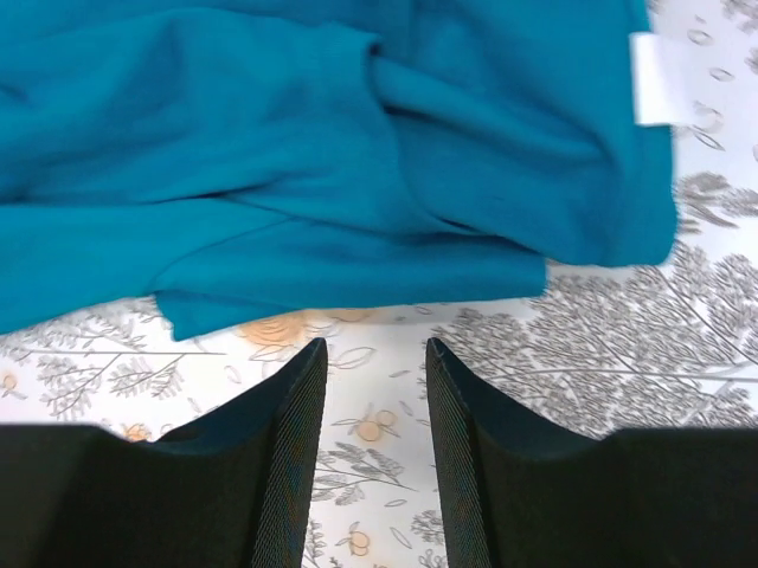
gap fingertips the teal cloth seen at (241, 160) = 10.4 cm
